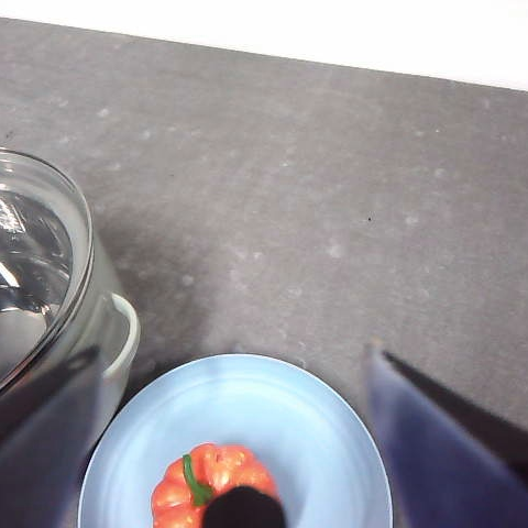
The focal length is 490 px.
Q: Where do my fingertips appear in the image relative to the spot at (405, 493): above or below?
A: above
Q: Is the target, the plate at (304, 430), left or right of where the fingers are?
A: right
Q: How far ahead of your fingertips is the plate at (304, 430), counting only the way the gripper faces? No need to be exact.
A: 18 cm
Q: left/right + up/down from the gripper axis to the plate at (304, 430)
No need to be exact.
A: right: 5 cm, down: 17 cm
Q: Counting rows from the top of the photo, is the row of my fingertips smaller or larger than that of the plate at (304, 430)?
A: smaller
